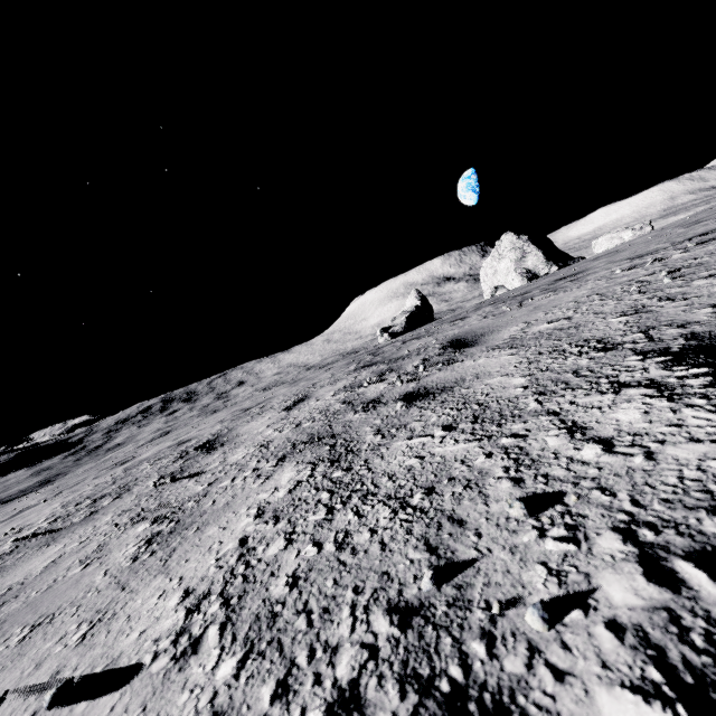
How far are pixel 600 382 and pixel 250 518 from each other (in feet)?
4.28

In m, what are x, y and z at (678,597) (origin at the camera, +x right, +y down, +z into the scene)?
(0.41, 0.30, 0.45)

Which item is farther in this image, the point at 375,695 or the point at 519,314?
the point at 519,314

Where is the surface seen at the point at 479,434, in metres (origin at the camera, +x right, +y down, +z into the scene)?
(0.40, 0.25, 1.17)

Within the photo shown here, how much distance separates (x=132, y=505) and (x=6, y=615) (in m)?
1.02

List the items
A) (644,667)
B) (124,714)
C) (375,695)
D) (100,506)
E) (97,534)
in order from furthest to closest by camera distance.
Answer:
(100,506) → (97,534) → (124,714) → (375,695) → (644,667)

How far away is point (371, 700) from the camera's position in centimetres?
49

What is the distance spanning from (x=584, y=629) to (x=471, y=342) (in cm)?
262

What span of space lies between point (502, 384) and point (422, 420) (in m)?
0.39

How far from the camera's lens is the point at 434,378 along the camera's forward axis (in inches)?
88.8

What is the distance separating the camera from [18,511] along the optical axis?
18.2 feet

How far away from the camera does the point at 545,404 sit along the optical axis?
3.88 ft

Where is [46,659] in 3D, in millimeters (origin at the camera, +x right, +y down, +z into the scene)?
(-843, 815, 968)

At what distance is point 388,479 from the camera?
3.74 feet

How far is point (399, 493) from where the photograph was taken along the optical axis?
102 cm

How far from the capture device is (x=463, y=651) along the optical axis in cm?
50

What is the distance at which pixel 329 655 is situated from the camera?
0.59 meters

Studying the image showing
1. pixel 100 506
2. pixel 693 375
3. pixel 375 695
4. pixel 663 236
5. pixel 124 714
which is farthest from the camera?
pixel 663 236

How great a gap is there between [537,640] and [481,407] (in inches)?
38.5

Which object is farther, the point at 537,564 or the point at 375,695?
the point at 537,564

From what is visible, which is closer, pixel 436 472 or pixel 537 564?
pixel 537 564

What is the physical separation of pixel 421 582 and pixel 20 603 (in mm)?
1818

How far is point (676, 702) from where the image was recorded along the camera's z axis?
362mm
